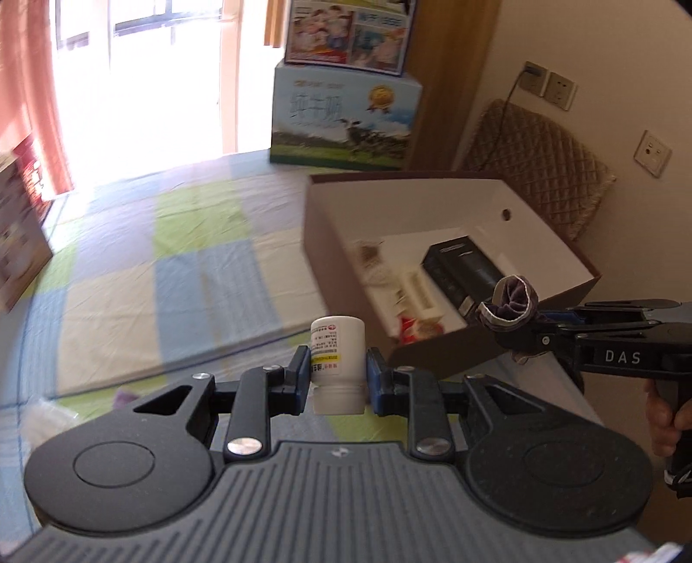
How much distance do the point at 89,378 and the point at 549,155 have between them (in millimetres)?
1004

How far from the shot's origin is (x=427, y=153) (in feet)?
3.07

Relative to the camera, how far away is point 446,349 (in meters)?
0.27

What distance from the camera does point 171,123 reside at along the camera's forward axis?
1378 millimetres

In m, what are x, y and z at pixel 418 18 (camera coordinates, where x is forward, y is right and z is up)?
(0.577, 0.189, 0.617)

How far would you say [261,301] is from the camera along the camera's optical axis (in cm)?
39.0

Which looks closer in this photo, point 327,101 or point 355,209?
point 355,209

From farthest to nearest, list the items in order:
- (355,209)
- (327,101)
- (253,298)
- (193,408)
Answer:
(327,101) > (355,209) > (253,298) > (193,408)

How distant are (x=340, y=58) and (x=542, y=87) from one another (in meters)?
0.58

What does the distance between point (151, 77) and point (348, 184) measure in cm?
145.4

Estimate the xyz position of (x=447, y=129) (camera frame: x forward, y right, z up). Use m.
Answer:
(0.901, 0.338, 0.459)

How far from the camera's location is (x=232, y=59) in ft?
4.18

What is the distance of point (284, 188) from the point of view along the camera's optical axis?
569 mm

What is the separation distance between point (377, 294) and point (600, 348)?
309mm

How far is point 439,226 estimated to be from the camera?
0.53m

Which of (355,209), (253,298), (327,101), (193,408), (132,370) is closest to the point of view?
(193,408)

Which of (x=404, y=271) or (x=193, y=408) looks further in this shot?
(x=404, y=271)

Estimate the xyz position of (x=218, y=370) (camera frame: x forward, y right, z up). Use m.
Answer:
(0.319, -0.130, -0.102)

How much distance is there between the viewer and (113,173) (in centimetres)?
133.4

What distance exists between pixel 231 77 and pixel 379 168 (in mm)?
1223

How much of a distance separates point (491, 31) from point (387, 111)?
1.855 feet

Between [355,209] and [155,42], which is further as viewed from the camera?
[155,42]

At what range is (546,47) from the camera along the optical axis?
1.878ft
